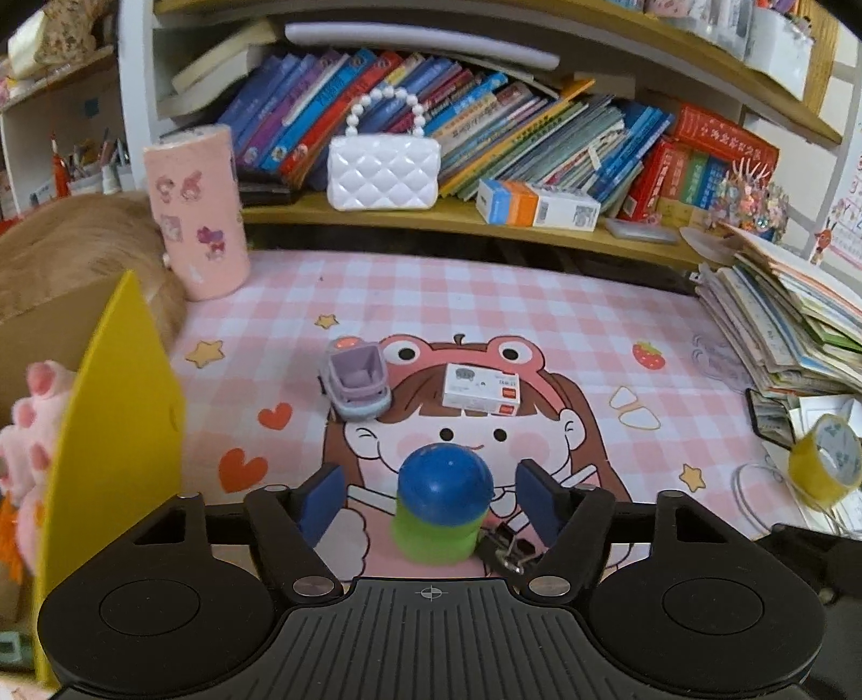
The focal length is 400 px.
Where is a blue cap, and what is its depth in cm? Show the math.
Pixel: (439, 506)
Edges: (398, 479), (493, 490)
Size in the image = sqrt((493 - 398)**2 + (490 - 479)**2) = 96 px
Physical size ~ 4.1 cm
Distance from the camera = focal length * physical size / size in the image = 400 * 4.1 / 96 = 17.1 cm
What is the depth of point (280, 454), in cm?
24.0
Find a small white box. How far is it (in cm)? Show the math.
Pixel: (481, 397)
Edges: (443, 385), (520, 395)
Size in the image = sqrt((520 - 443)**2 + (395 - 385)**2) = 78 px
Physical size ~ 5.4 cm
Distance from the camera = focal length * physical size / size in the image = 400 * 5.4 / 78 = 27.7 cm
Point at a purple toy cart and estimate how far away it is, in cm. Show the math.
Pixel: (356, 385)
Edges: (349, 344), (361, 420)
Size in the image = sqrt((361 - 349)**2 + (420 - 344)**2) = 77 px
Physical size ~ 4.9 cm
Distance from the camera = focal length * physical size / size in the image = 400 * 4.9 / 77 = 25.5 cm
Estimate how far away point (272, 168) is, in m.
0.434
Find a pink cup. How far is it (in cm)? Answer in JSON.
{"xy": [200, 210], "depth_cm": 28.9}
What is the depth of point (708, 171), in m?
0.466
